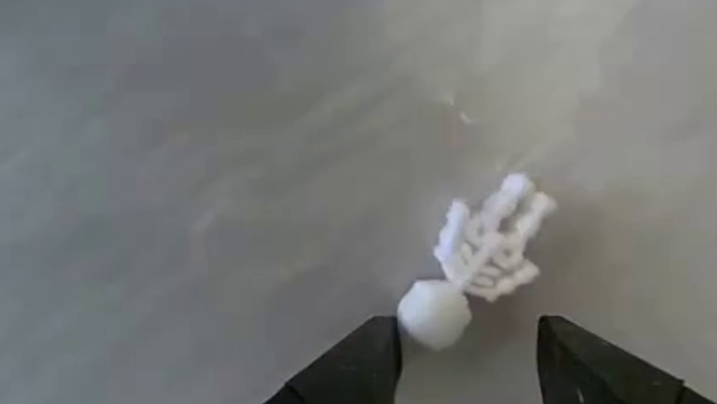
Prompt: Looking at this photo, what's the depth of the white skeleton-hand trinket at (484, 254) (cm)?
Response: It's roughly 10.3cm from the lens.

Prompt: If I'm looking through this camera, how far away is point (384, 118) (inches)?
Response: Around 4.0in.

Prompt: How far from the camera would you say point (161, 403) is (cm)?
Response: 10.6cm, roughly.

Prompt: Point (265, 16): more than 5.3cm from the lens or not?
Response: Yes.

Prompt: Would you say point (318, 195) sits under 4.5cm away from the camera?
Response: No.

